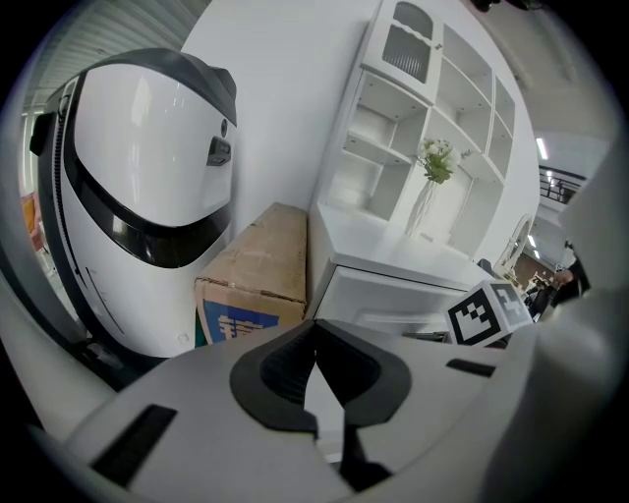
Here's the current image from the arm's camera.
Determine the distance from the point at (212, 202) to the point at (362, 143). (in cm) 52.3 centimetres
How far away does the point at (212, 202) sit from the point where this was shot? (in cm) 38.0 centimetres
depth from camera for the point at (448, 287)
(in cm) 20.7 centimetres
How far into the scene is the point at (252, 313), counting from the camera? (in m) 0.181 metres
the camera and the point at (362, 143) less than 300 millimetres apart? Nope
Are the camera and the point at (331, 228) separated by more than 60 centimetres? Nope
